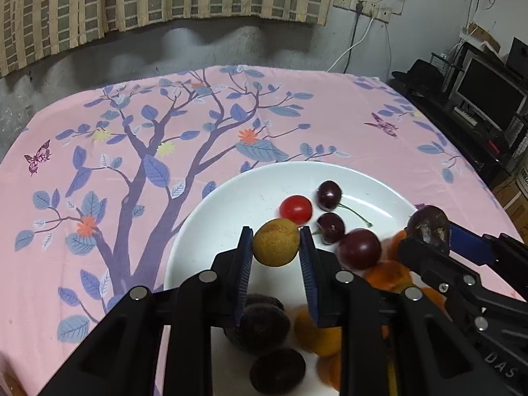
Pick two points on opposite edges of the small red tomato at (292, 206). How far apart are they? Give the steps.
Physical span ~ 3.0 cm
Opposite edges: (282, 202), (311, 215)
Span in pixels = sqrt((311 - 282)**2 + (215 - 202)**2) = 32 px
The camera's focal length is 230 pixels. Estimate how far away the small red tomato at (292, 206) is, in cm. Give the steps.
Distance = focal length * physical span / span in pixels = 230 * 3.0 / 32 = 21.6 cm
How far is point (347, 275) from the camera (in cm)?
7.8
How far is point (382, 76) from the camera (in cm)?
106.1
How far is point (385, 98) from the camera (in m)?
0.48
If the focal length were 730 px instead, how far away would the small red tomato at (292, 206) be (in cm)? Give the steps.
Distance = focal length * physical span / span in pixels = 730 * 3.0 / 32 = 68.4 cm
